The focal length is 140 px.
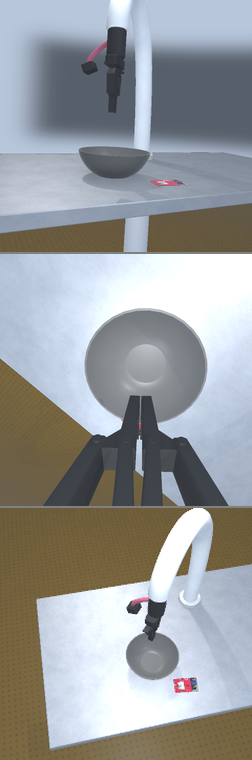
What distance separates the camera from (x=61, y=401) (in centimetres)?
35.4

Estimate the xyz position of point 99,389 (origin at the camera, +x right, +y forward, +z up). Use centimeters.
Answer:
(-4.6, 26.3, -1.6)

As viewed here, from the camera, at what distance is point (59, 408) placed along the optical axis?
1182 millimetres

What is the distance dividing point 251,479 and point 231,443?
15.7cm

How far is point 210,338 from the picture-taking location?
240 mm

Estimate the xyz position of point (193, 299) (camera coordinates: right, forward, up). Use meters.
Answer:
(0.113, 0.223, 0.134)

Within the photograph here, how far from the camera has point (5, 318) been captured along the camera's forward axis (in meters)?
0.295

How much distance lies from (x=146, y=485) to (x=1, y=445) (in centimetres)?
193.4

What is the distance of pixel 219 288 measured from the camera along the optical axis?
0.690 feet

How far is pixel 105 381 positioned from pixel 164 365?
0.117 metres

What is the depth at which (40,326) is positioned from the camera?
289 millimetres

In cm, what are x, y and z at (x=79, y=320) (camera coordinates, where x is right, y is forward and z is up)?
(-8.4, 27.1, 11.0)

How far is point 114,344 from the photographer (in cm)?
25.5

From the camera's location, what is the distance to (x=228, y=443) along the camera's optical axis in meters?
0.324

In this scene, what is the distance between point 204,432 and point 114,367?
0.265m

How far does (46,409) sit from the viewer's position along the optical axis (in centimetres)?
120.7
